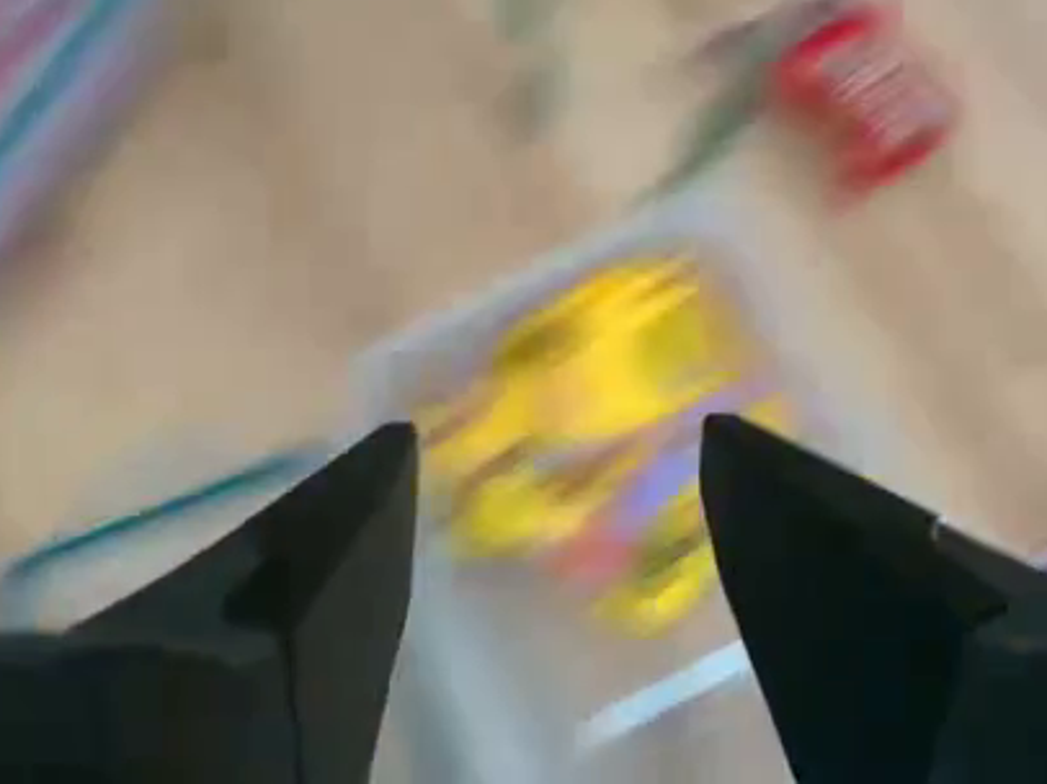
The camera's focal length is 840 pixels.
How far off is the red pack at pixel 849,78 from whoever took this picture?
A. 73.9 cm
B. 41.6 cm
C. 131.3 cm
B
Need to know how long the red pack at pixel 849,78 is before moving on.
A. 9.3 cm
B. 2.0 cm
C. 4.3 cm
A
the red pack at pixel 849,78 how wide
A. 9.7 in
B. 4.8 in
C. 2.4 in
C
